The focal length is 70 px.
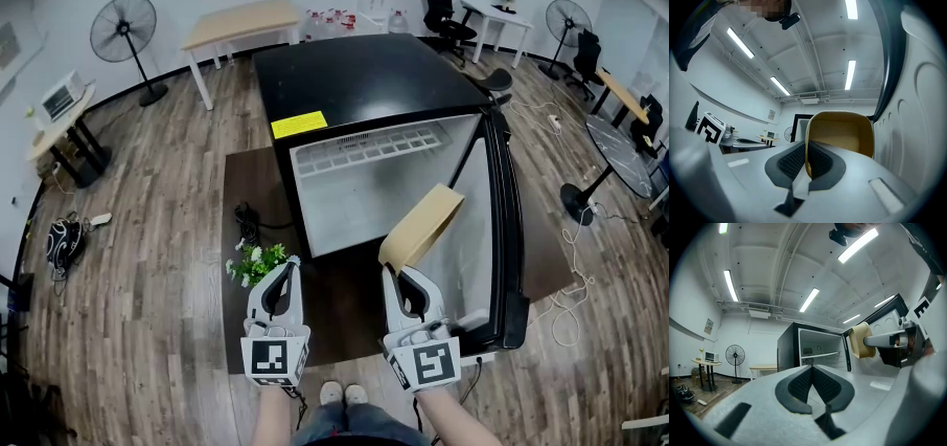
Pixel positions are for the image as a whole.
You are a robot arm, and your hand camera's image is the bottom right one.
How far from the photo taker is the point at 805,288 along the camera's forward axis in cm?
238.0

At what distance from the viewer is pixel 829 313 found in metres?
4.30

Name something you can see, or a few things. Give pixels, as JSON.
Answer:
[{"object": "fridge door", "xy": [886, 317]}, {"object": "container", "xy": [860, 341]}]

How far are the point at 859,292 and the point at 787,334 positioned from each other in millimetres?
4026

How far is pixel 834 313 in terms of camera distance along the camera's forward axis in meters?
4.33

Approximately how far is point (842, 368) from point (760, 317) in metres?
3.42

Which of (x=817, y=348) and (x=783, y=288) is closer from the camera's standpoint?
(x=817, y=348)

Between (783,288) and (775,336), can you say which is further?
(775,336)

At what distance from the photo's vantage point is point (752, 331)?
2.44 m

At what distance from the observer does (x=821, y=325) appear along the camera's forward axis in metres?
3.85

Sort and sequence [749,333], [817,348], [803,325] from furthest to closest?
[749,333] → [817,348] → [803,325]

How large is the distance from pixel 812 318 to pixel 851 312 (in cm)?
284.8

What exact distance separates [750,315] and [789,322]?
1.94 metres

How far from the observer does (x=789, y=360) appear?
242 mm

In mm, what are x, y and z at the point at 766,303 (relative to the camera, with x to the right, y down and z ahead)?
(-2026, -1416, 2597)

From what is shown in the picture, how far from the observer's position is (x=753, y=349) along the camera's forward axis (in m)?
2.30

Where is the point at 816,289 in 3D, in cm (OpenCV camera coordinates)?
(21.5, -125.0, 163.0)

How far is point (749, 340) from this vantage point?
2296 millimetres
